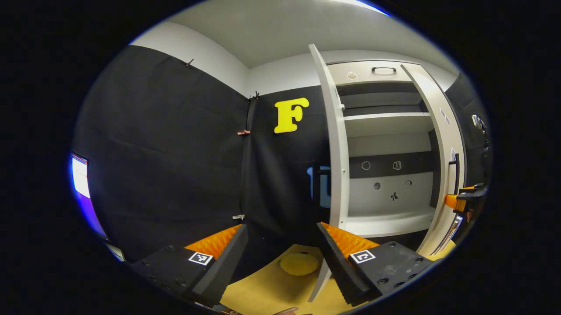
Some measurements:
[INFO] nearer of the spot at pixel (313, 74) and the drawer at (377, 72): the drawer at (377, 72)
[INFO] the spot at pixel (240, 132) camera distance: 102.9 cm
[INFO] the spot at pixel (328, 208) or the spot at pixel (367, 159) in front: the spot at pixel (367, 159)
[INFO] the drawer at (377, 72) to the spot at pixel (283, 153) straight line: 84.1 cm
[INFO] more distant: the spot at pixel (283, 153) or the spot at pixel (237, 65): the spot at pixel (237, 65)
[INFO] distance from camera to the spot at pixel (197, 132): 70.8 cm
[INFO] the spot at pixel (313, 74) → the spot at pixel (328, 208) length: 153.6 cm
